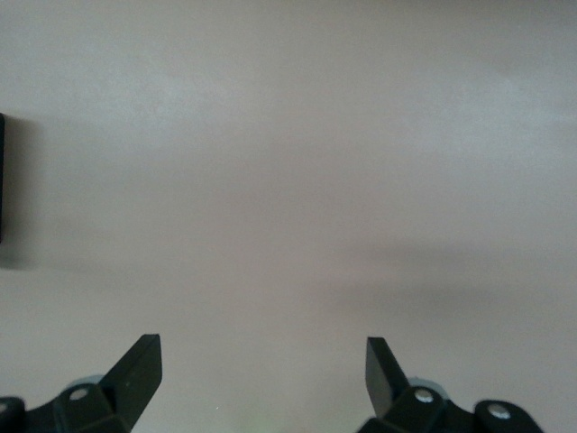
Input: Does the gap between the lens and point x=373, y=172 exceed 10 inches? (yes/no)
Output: Yes
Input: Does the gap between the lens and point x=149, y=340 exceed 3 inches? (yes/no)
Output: Yes
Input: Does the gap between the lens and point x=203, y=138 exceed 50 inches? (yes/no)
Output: No
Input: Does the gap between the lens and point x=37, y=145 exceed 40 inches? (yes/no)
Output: No
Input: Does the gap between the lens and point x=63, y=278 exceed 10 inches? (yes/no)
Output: Yes
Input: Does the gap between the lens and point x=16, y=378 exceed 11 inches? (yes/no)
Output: Yes
